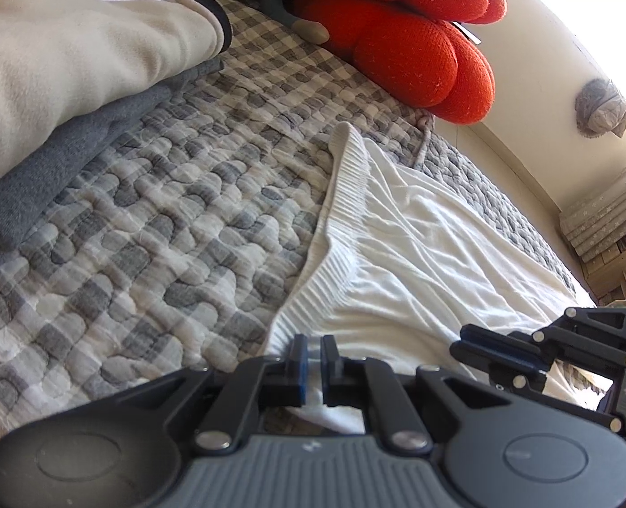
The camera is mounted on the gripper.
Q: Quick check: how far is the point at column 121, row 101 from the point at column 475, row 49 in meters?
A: around 0.543 m
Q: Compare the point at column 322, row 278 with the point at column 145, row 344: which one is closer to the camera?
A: the point at column 145, row 344
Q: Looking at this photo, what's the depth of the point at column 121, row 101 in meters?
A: around 0.151 m
